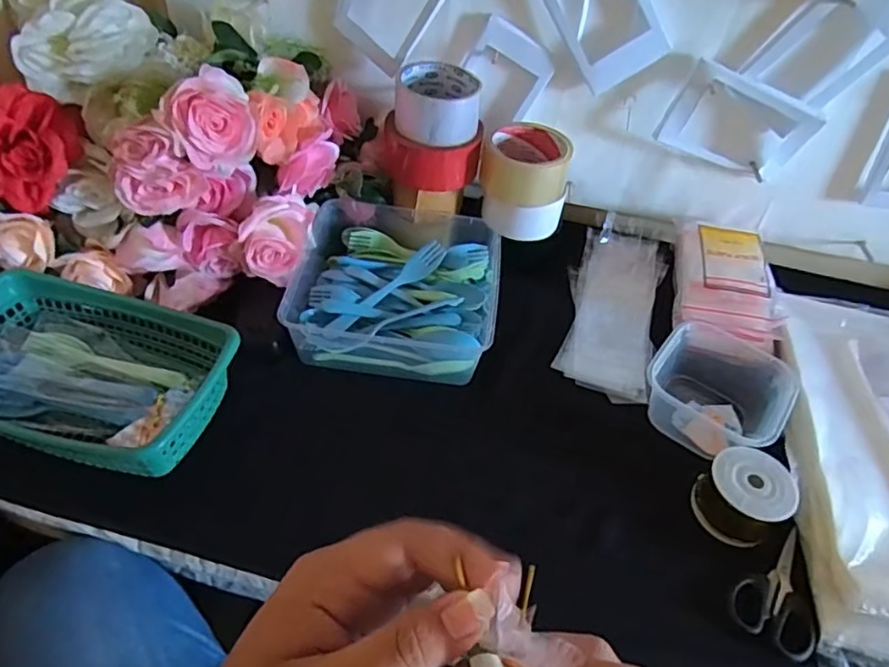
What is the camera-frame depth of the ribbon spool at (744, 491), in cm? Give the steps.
Edges: (708, 532), (779, 461)
True size across the line of sight ≈ 8.4 cm
Apparent size = sqrt((779 - 708)^2 + (532 - 461)^2) = 100 px
Focal length ≈ 610 px
Depth = focal length * true size / apparent size = 610 * 8.4 / 100 = 51.2 cm
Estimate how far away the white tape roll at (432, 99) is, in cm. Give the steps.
Edges: (393, 105), (480, 105)
True size across the line of sight ≈ 9.0 cm
Apparent size = 480 - 393 = 87 px
Depth = focal length * true size / apparent size = 610 * 9.0 / 87 = 63.1 cm
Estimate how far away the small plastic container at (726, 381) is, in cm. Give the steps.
Edges: (649, 362), (783, 431)
True size across the line of sight ≈ 14.4 cm
Apparent size = sqrt((783 - 649)^2 + (431 - 362)^2) = 151 px
Depth = focal length * true size / apparent size = 610 * 14.4 / 151 = 58.2 cm
